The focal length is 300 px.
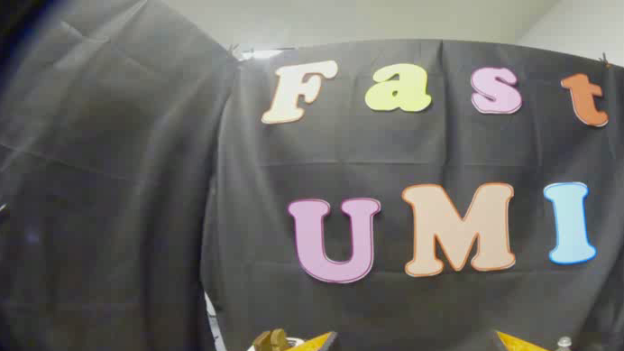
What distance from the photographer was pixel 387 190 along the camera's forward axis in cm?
94.7

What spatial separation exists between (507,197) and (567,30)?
72.56 inches

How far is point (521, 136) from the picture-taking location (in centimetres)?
85.4

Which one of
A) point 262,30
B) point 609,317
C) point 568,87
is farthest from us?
point 262,30

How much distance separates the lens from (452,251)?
0.805m

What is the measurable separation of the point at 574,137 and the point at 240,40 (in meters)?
2.773

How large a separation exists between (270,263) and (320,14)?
236.3 centimetres

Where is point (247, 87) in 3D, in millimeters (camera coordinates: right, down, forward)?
(-319, -451, 1280)

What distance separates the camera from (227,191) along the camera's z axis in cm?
111.9

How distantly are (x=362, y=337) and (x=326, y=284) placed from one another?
23.0 cm

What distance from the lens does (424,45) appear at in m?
1.136

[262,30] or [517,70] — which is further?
[262,30]

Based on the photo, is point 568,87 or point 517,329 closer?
point 517,329

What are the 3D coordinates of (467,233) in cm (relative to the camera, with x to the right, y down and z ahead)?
(47.7, 20.1, 80.6)

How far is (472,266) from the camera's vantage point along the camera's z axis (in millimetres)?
764

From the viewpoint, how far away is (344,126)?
108.7cm

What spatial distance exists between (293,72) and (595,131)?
131.1 cm

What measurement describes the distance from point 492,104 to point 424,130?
301 millimetres

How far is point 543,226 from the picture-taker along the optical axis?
2.362 ft

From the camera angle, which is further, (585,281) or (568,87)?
(568,87)

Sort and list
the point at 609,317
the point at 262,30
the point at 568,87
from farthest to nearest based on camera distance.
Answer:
the point at 262,30 → the point at 568,87 → the point at 609,317

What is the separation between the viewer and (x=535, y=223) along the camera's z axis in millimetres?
736

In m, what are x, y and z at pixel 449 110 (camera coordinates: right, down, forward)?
(0.481, -0.291, 0.984)
